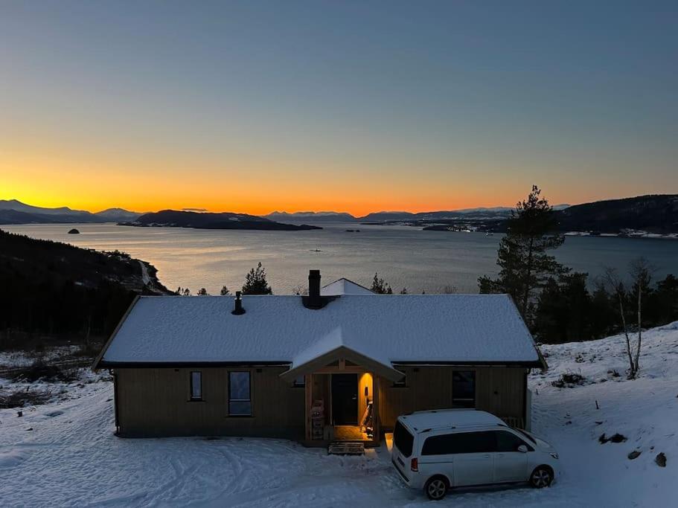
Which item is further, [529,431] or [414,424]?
[529,431]

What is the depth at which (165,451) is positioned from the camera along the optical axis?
498 inches

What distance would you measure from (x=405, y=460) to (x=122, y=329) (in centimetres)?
983

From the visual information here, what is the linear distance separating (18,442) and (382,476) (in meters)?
11.0

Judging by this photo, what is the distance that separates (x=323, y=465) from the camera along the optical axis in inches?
467

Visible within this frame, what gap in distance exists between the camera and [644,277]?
22547 millimetres

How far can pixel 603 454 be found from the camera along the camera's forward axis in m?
11.7

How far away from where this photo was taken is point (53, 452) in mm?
12883

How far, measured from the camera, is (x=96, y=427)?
1474 centimetres

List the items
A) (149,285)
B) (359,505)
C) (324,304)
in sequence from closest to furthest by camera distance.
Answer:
1. (359,505)
2. (324,304)
3. (149,285)

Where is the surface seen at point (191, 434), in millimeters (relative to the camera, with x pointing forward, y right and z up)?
(13688, -4481, -5500)

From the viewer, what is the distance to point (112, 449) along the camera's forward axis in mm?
12930

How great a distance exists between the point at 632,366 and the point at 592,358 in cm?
420

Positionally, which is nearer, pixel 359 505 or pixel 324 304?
pixel 359 505

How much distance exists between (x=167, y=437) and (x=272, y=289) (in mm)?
55058

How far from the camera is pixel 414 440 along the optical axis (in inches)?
400

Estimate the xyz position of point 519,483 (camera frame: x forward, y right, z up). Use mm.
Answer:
(10586, 4236, -5409)

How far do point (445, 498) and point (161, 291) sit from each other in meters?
57.2

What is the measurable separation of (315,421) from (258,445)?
69.3 inches

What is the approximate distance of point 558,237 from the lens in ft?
107

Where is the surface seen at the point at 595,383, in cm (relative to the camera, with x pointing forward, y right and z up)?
(1744, 992, -502)

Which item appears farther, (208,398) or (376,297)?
(376,297)

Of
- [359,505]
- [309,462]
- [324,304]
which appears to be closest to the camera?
[359,505]
